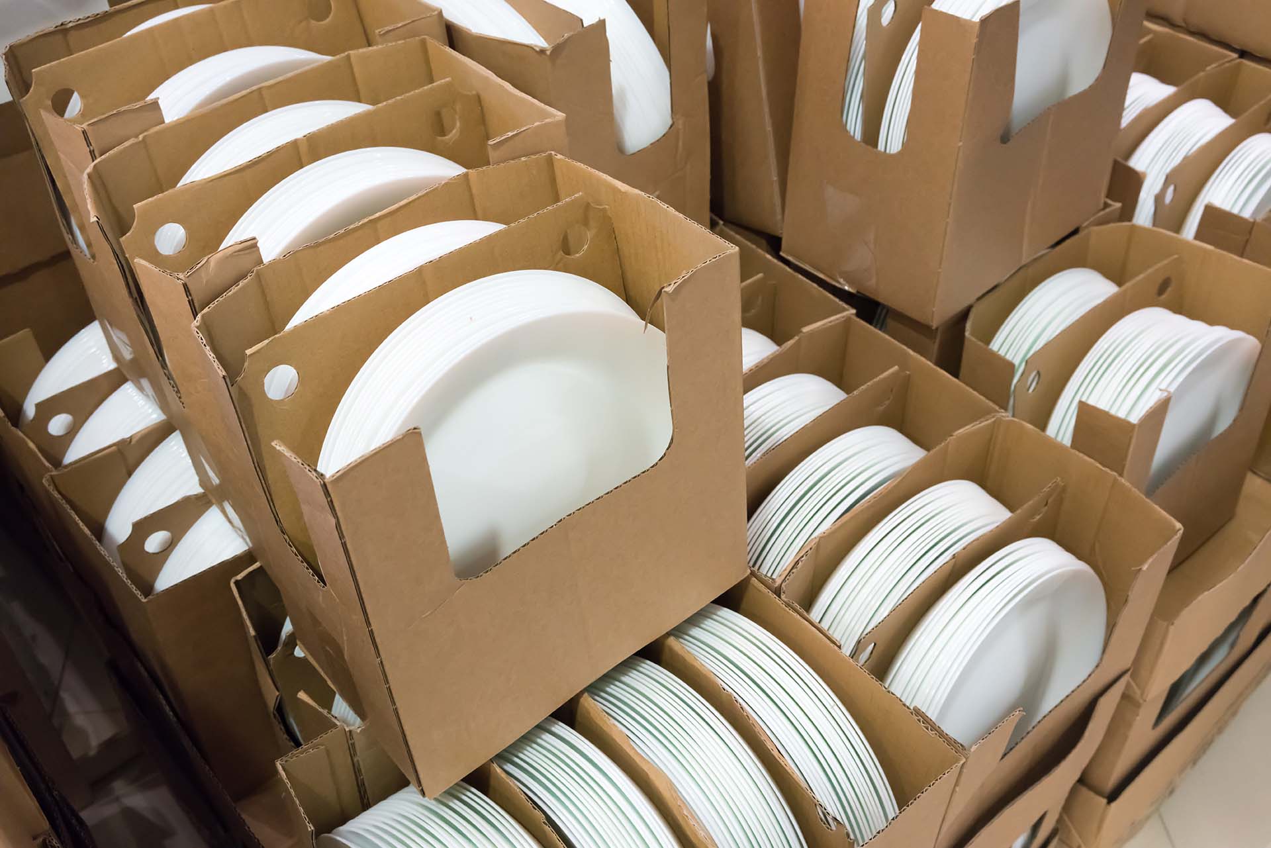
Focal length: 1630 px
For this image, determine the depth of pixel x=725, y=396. 111.4 centimeters
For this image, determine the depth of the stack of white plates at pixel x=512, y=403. 108.2 centimeters
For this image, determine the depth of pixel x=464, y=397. 106.1 centimeters
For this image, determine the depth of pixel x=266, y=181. 123.3 centimeters
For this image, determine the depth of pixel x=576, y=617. 110.5 centimeters
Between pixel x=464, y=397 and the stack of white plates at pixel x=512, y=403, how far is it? 3.7 centimeters
